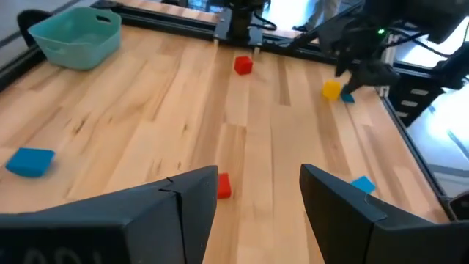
In the eye-in-hand camera, the up/down gap between the gripper's aim and the red block at pixel (243, 62) is 25 mm up.
The horizontal offset in the image from the tool tip to the small blue cube at pixel (28, 164) is 263 mm left.
Ignoring sideways offset, the small blue cube at pixel (28, 164) is ahead of the fingertips along the tool axis by 157 mm.
